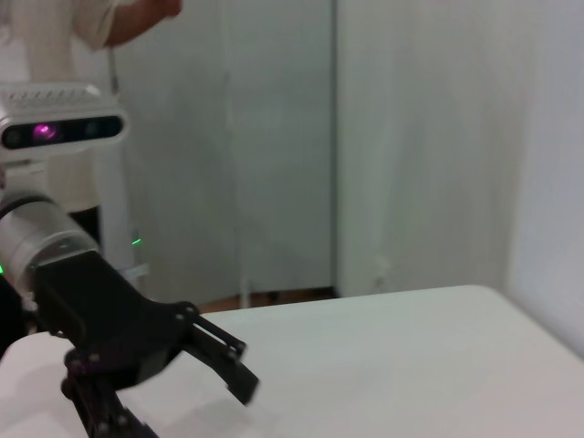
**Out of pixel <156, 57> and pixel <161, 399>, which one is the farther away?**
pixel <156, 57>

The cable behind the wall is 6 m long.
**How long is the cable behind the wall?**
6 m

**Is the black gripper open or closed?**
It is open.

**Pixel <422, 217> is how far from the camera? A rough figure will do. Don't use digits.**
one hundred fourteen centimetres

**Give me the range from the camera to pixel <234, 154>. A rough figure will do. Don't use digits.**
one hundred sixty-seven centimetres

**please estimate depth for the white bench seen at <411, 366>
A rough figure will do. Don't use digits.**
sixty centimetres

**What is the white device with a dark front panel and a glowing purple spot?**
It looks like a camera or depth sensor mounted on the robot arm.

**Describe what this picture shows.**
A robot arm with a black gripper and a camera reaches over an empty white table, with a person partly visible behind it and pale walls or panels in the background.

